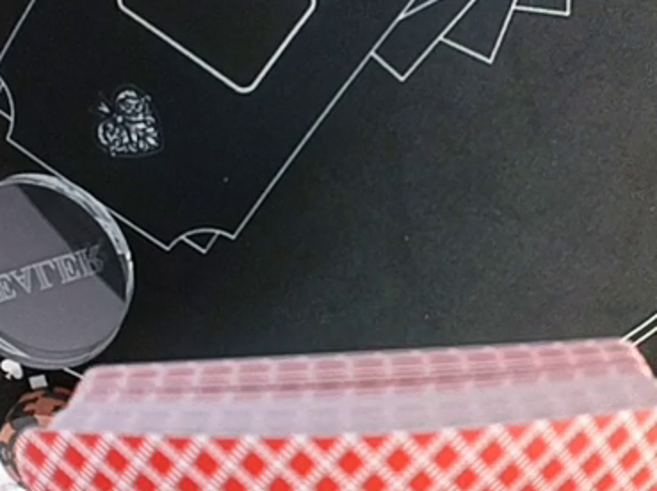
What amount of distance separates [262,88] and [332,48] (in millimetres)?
22

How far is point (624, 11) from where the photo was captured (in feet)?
0.517

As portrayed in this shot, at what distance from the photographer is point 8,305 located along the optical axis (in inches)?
6.53

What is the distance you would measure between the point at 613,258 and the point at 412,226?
0.072 meters

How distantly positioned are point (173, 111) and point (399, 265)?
3.16 inches

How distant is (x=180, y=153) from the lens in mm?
163

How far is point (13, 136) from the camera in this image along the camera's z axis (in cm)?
15.6

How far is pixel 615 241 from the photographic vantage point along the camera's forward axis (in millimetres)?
185

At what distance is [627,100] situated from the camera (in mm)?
168

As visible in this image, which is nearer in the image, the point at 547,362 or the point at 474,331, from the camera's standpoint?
the point at 547,362

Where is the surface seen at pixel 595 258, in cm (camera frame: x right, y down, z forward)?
(8.8, 0.5, 18.6)

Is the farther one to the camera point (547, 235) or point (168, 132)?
point (547, 235)

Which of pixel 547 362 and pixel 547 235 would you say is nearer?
pixel 547 362

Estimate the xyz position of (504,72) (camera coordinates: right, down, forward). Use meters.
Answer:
(0.050, -0.050, 0.162)

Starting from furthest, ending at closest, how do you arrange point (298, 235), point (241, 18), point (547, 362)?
point (298, 235) → point (241, 18) → point (547, 362)

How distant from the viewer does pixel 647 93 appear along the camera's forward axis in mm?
167

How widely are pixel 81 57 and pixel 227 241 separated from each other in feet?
0.220

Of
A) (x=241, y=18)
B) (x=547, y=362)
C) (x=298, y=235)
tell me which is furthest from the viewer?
(x=298, y=235)

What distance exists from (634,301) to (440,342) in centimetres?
7.3

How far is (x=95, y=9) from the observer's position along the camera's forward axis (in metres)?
0.147

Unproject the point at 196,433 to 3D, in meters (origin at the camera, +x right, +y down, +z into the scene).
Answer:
(-0.011, 0.015, 0.046)

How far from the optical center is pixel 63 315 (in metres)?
0.168

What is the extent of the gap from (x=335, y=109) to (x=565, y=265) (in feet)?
0.297
